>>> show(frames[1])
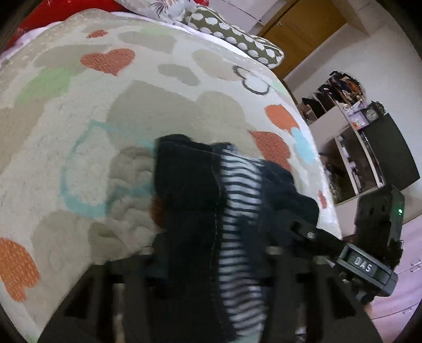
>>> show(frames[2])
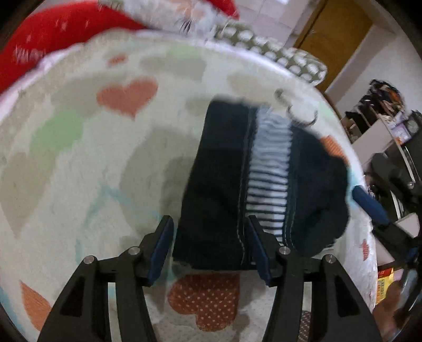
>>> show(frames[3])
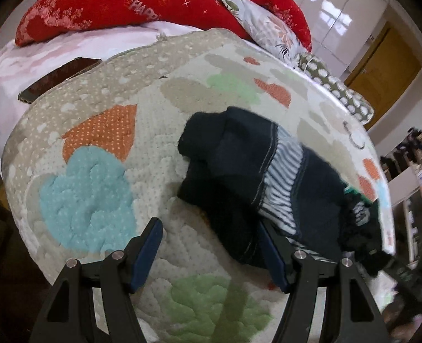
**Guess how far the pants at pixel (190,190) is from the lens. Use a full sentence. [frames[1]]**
The camera's distance to the pants at pixel (190,190) comes out to 112 millimeters.

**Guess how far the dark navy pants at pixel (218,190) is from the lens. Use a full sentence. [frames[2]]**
The z-distance from the camera to the dark navy pants at pixel (218,190) is 110 millimeters.

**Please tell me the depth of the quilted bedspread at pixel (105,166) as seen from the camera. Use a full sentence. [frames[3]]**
The quilted bedspread at pixel (105,166) appears at a camera distance of 120 millimeters.

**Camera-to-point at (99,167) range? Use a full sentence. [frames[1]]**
From the look of it, the point at (99,167) is 110 millimeters from the camera.

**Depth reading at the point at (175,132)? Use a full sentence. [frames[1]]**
The scene depth at the point at (175,132) is 163 millimeters.

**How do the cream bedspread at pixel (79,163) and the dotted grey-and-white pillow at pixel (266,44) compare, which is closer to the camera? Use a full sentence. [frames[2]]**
The nearer to the camera, of the cream bedspread at pixel (79,163) and the dotted grey-and-white pillow at pixel (266,44), is the cream bedspread.

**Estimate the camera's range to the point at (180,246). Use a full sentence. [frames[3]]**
The z-distance from the camera to the point at (180,246) is 113 millimeters.

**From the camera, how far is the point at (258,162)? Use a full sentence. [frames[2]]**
The point at (258,162) appears at a camera distance of 119 millimeters.

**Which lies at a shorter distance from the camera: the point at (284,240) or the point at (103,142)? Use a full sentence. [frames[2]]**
Checking the point at (284,240) against the point at (103,142), the one with less depth is the point at (284,240).

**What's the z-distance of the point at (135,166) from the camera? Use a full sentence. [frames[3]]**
The point at (135,166) is at a depth of 133 millimeters.

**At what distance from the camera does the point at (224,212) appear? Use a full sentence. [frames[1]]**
From the look of it, the point at (224,212) is 105 millimeters from the camera.

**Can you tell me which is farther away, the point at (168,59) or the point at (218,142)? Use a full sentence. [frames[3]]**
Of the point at (168,59) and the point at (218,142), the one sitting further away is the point at (168,59).

